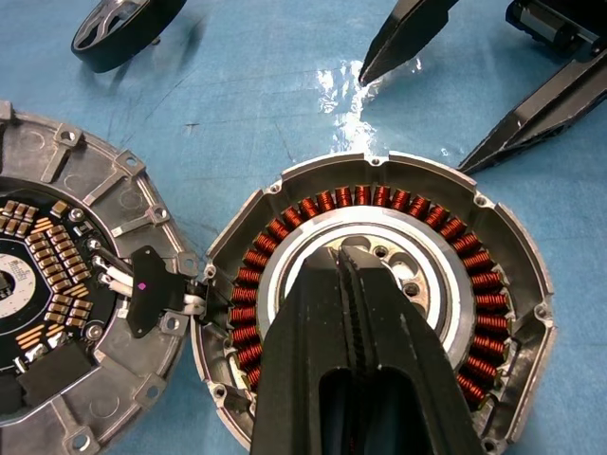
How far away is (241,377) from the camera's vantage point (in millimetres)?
103

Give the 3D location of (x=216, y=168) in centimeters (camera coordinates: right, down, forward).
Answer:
(-3.9, -2.8, 16.6)

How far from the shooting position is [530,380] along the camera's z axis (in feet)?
0.282

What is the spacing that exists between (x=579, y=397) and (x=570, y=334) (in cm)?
1.8

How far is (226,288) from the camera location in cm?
11.5

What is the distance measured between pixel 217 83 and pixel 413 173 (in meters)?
0.124

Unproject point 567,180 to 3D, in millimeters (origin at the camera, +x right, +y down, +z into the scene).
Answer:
(97, -19, 137)

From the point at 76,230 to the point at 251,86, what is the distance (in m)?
0.122

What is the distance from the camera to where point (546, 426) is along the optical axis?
103 millimetres

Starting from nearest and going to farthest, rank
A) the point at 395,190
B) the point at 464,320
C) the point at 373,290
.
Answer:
the point at 373,290 → the point at 464,320 → the point at 395,190

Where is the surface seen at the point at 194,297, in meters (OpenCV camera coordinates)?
(-0.030, 0.018, 0.102)

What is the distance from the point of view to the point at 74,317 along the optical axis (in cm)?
9.1

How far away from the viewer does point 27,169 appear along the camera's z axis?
0.304ft

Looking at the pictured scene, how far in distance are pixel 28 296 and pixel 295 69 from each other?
0.154m

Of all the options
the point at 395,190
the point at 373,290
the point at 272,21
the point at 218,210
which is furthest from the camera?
the point at 272,21

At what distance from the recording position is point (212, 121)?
18.0 cm

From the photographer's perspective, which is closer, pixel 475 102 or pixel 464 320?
pixel 464 320

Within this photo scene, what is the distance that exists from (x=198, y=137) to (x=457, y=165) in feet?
0.379

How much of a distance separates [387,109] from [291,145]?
46 millimetres

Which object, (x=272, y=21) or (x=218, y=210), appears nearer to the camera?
(x=218, y=210)

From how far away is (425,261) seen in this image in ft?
0.352

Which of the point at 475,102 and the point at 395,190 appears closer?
the point at 395,190

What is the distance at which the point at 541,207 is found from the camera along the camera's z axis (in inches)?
5.25
